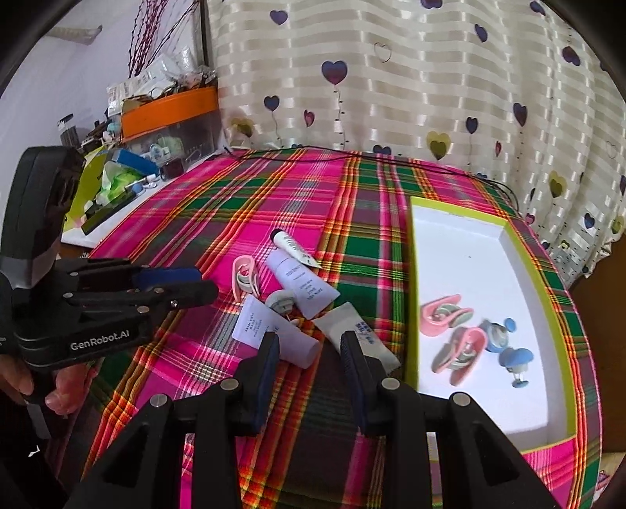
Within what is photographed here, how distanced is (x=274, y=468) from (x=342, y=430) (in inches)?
1.98

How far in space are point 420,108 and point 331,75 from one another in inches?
8.76

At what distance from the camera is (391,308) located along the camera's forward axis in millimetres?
197

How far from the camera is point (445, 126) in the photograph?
0.428m

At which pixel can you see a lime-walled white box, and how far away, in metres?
(462, 250), 0.244 metres

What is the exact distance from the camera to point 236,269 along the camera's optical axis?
218 mm

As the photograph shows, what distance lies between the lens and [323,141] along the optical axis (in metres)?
0.559

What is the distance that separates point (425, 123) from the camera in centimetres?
44.2

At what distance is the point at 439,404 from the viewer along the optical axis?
0.067m

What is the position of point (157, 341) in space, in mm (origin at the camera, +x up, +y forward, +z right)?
(-60, 179, -138)

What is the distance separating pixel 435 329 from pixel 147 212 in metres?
0.483

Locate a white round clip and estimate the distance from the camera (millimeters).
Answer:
(280, 301), 181 millimeters

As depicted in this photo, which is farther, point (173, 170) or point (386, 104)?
point (173, 170)

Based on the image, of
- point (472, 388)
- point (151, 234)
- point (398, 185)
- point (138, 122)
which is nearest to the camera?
point (472, 388)

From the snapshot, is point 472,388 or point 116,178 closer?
point 472,388

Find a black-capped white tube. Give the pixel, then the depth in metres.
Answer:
[292,244], 0.237 metres

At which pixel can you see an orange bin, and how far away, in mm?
[168,109], 401 mm

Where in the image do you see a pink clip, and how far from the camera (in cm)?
[245, 275], 21.6 cm

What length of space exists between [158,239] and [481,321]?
40.6 cm

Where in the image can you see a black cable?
(346, 155)

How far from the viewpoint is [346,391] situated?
0.492ft

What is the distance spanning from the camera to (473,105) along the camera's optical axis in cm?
36.0

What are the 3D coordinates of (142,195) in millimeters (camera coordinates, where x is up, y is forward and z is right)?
(191, 446, -402)
